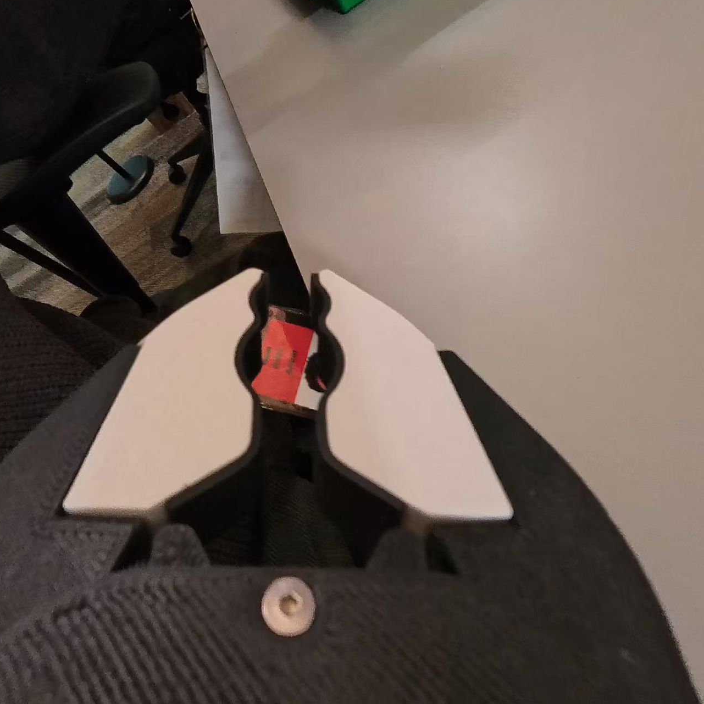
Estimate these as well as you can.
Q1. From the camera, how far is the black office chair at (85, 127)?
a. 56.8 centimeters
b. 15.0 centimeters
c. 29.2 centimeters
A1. c

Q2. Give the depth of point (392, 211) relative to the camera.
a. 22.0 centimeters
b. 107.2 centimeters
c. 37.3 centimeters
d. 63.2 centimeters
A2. a

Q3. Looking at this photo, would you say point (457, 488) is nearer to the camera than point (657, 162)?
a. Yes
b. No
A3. a

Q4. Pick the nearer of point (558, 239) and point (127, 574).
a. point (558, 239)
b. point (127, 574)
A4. b

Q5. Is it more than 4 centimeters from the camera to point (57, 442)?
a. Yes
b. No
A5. a

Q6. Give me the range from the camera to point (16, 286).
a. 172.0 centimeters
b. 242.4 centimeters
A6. a

